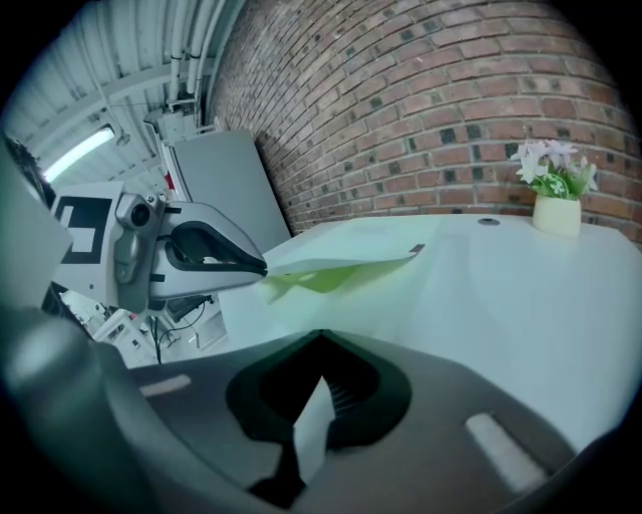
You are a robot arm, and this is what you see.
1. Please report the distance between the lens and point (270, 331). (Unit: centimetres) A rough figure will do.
21
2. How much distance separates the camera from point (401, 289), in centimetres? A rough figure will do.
20
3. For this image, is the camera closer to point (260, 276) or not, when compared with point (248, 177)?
yes
